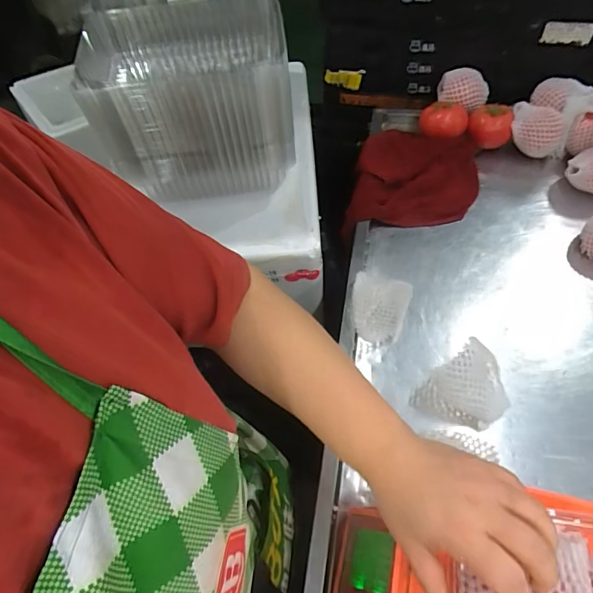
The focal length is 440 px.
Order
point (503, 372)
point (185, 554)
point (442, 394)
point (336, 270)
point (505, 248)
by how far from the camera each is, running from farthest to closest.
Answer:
point (336, 270), point (505, 248), point (503, 372), point (442, 394), point (185, 554)

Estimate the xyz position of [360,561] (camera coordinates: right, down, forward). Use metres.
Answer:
(0.067, 0.276, 0.458)

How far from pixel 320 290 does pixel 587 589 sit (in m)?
0.500

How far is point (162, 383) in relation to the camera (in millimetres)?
250

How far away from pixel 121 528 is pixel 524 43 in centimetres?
96.2

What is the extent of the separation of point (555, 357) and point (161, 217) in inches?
22.50

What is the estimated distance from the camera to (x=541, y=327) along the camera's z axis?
0.643 meters

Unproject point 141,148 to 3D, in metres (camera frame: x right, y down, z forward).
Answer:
(-0.222, -0.212, 0.631)

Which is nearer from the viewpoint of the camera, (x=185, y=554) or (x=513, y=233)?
(x=185, y=554)

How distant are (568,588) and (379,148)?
27.02 inches

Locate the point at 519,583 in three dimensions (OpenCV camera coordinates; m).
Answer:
(0.141, 0.182, 0.279)

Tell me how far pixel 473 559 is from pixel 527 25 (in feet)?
2.821

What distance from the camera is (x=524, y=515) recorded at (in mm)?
302

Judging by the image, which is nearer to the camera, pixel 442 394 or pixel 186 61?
pixel 442 394

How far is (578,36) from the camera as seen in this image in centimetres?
76.1

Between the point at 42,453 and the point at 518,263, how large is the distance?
2.325ft

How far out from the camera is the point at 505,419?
0.577 m

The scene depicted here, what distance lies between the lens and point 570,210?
2.518ft

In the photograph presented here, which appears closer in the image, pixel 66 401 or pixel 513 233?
pixel 66 401

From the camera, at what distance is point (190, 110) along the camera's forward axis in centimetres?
59.4

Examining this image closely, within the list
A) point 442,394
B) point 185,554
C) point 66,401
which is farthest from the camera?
point 442,394

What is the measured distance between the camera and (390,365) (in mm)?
627

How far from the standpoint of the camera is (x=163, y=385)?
0.249m
